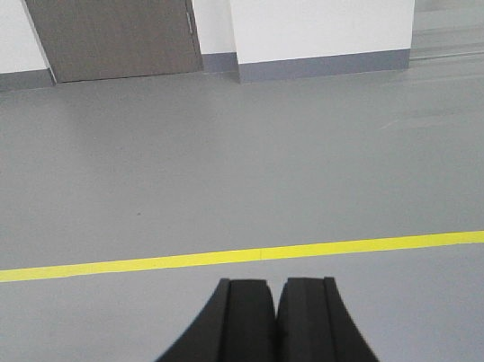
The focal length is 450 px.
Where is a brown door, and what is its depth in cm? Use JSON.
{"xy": [112, 36], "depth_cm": 277.4}
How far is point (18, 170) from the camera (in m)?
2.080
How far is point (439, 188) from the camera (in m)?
1.632
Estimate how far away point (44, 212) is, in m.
1.780
